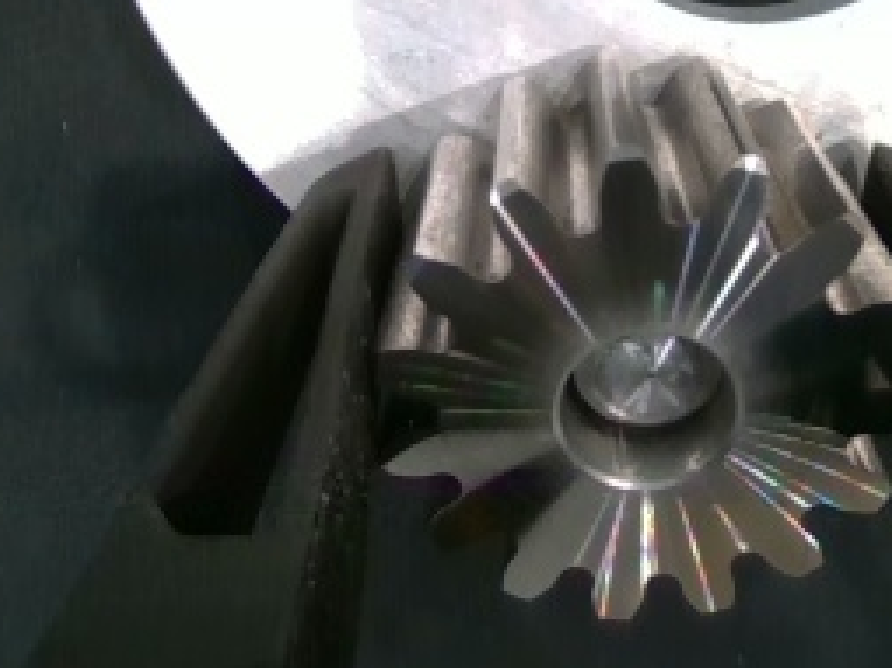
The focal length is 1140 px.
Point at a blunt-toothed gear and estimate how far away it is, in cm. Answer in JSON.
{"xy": [652, 295], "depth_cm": 9.6}
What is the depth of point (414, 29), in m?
0.116
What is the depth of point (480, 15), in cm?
11.6
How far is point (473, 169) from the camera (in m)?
0.111
